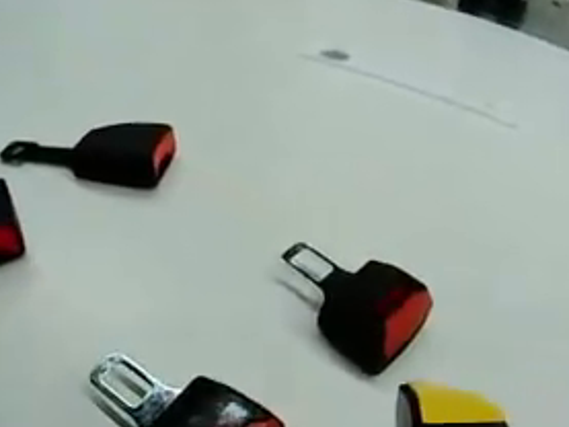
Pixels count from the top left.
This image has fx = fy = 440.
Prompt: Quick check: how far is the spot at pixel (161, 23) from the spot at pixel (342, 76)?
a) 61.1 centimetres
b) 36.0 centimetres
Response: b

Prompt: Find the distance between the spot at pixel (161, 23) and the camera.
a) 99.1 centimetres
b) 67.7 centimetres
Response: b

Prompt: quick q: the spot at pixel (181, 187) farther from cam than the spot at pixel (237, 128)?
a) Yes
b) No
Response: b

